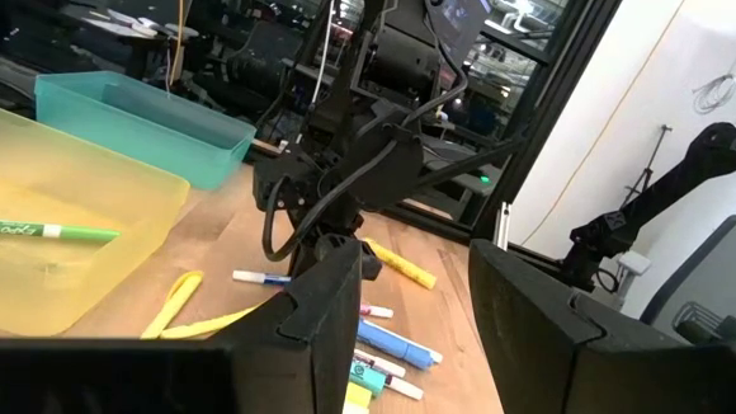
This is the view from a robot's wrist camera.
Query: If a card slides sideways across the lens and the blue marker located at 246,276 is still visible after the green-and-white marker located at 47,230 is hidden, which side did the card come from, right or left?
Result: left
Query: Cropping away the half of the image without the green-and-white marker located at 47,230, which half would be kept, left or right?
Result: left
